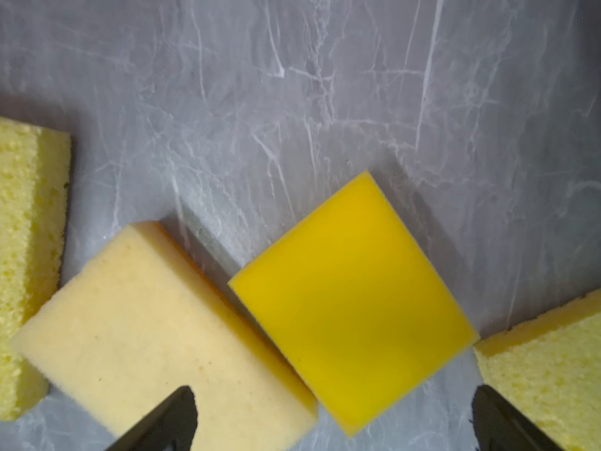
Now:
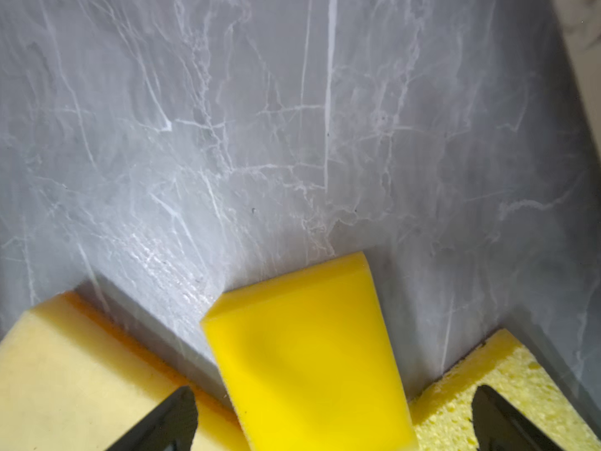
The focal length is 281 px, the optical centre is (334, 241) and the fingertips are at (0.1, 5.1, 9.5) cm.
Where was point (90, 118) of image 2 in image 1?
[210, 56]
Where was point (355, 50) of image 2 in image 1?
[457, 28]
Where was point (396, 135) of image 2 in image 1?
[483, 107]
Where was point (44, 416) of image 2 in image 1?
[119, 344]
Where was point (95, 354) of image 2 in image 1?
[184, 280]
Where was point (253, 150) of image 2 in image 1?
[355, 105]
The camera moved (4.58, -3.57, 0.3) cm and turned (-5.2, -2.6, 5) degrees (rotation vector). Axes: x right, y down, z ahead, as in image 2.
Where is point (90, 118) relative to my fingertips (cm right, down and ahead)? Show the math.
Match in image 1: (210, 56)
Lens distortion: small
Corrected for the turn = (210, 56) rotated by (5.2, 2.6, -5) degrees = (200, 33)
Shift in x = 200 − 90 = 110 px
Pixels from centre = 200 − 334 = -134 px
Depth = (focal length × move right − pixels from centre × move ahead) / shift = (281 × 4.58 − (-134) × 0.3) / 110 = (1286.98 − (-40.2)) / 110 = 1327.18 / 110 = 12.1 cm
Right of the camera ≈ -10.5 cm
Down from the camera ≈ -5.0 cm
From the fingertips = (right, down, depth) − fingertips = (-10.5, -5.0, 12.1) − (0.1, 5.1, 9.5) = (-10.6, -10.1, 2.6) cm
Is that point where the fingertips would close? no
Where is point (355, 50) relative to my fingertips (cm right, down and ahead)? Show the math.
Match in image 1: (457, 28)
Lens distortion: small
Corrected for the turn = (457, 28) rotated by (5.2, 2.6, -5) degrees = (461, -32)
Shift in x = 461 − 355 = 106 px
Pixels from centre = 461 − 334 = 127 px
Depth = (focal length × move right − pixels from centre × move ahead) / shift = (281 × 4.58 − 127 × 0.3) / 106 = (1286.98 − 38.1) / 106 = 1248.88 / 106 = 11.8 cm
Right of the camera ≈ 0.9 cm
Down from the camera ≈ -7.5 cm
From the fingertips = (right, down, depth) − fingertips = (0.9, -7.5, 11.8) − (0.1, 5.1, 9.5) = (0.8, -12.6, 2.3) cm
Is that point where the fingertips would close? no
